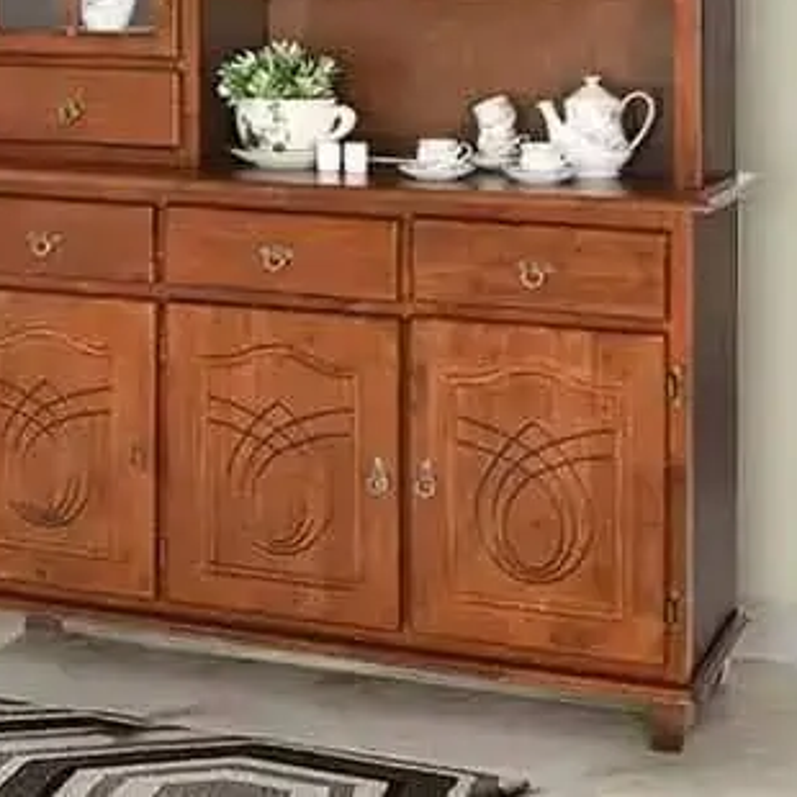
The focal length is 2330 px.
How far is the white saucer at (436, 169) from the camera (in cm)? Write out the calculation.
Endpoints: (398, 170), (475, 171)
True size ≈ 12.5 cm
Apparent size = √((475 - 398)² + (171 - 170)²) = 77 px
Distance from the camera = focal length · true size / apparent size = 2330 · 12.5 / 77 = 378.2 cm
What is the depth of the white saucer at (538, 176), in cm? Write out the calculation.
Endpoints: (504, 171), (571, 176)
True size ≈ 10.8 cm
Apparent size = √((571 - 504)² + (176 - 171)²) = 67 px
Distance from the camera = focal length · true size / apparent size = 2330 · 10.8 / 67 = 375.6 cm
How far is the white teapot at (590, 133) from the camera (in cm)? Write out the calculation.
Endpoints: (536, 106), (658, 107)
True size ≈ 19.8 cm
Apparent size = √((658 - 536)² + (107 - 106)²) = 122 px
Distance from the camera = focal length · true size / apparent size = 2330 · 19.8 / 122 = 378.1 cm
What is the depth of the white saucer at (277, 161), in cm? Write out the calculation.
Endpoints: (232, 155), (315, 159)
True size ≈ 14.1 cm
Apparent size = √((315 - 232)² + (159 - 155)²) = 83 px
Distance from the camera = focal length · true size / apparent size = 2330 · 14.1 / 83 = 395.8 cm
